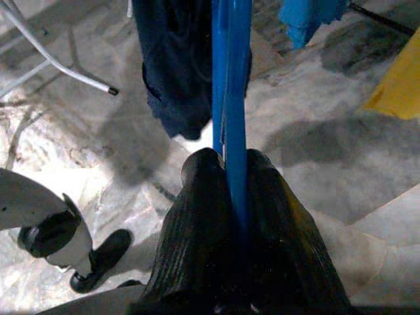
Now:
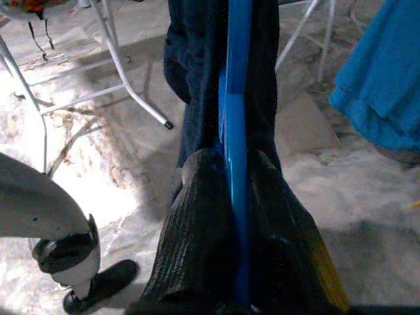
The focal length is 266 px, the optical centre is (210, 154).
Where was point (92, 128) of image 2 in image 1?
[32, 118]
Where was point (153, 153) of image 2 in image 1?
[107, 124]
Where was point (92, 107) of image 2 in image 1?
[23, 96]
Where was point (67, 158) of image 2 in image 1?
[18, 156]
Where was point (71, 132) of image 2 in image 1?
[11, 129]
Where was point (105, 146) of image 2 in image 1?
[54, 132]
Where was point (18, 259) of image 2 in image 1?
[9, 266]
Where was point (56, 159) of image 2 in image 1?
[6, 161]
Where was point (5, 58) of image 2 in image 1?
out of view
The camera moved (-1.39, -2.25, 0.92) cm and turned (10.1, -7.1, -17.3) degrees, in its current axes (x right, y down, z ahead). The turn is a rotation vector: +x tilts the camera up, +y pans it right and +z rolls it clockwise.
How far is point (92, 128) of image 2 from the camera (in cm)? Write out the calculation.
Match in image 1: (32, 118)
Lens distortion: small
Without the rotation = (32, 118) rotated by (-10.1, 7.1, 17.3) degrees = (89, 123)
Parallax in y = 123 − 128 = -5 px, too small to triangulate
Depth by eye ≈ 107.0 cm
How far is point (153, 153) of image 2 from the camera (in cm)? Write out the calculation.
Match in image 1: (107, 124)
Lens distortion: small
Without the rotation = (107, 124) rotated by (-10.1, 7.1, 17.3) degrees = (150, 148)
Parallax in y = 148 − 153 = -5 px, too small to triangulate
Depth by eye ≈ 98.0 cm
